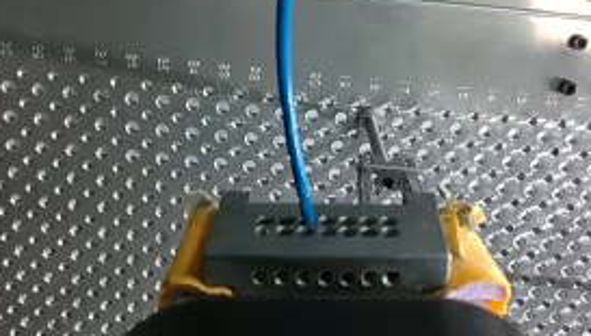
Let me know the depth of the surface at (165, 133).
47.8 cm or so.

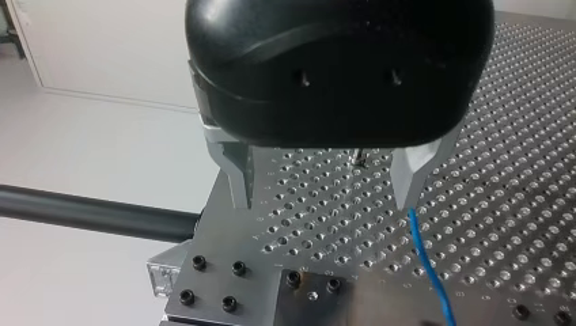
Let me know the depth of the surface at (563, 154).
46.4 cm or so.

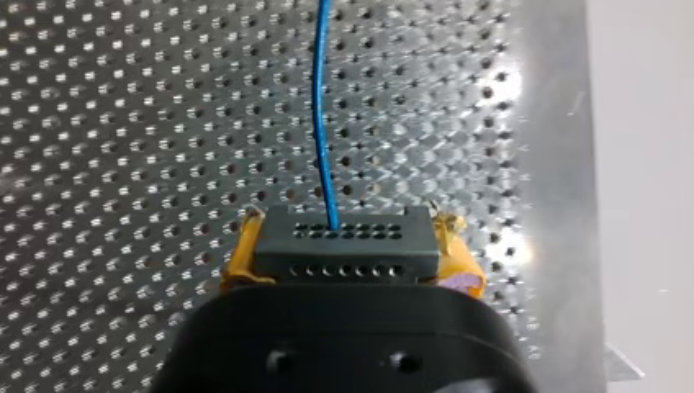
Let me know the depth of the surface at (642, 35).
35.8 cm or so.

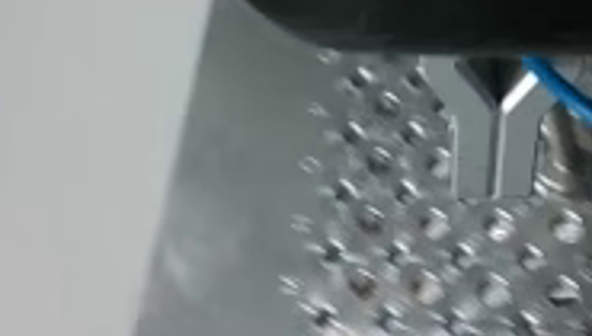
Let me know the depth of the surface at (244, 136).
32.9 cm or so.

